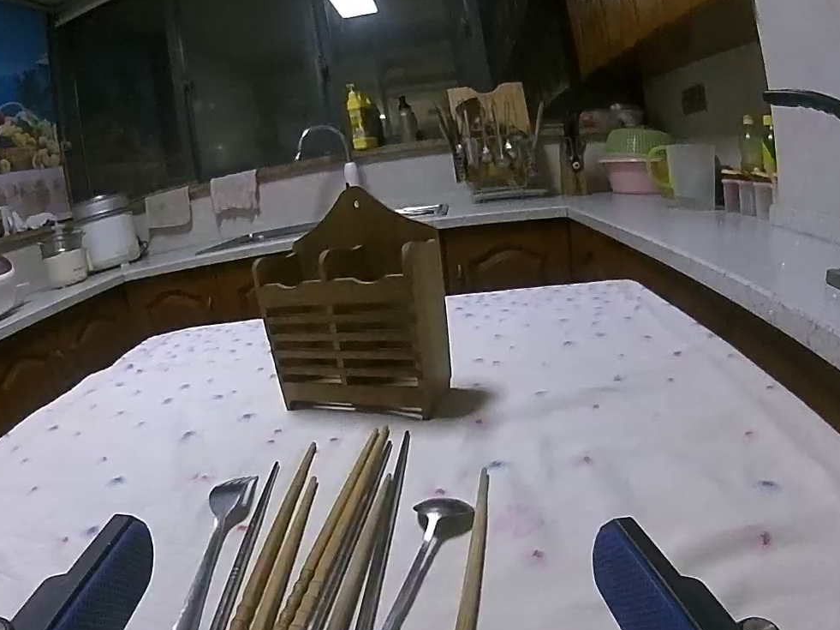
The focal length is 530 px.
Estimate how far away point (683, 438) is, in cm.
30.7
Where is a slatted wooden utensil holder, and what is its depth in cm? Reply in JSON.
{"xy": [352, 306], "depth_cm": 40.6}
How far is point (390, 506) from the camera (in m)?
0.308
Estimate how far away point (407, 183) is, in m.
1.871
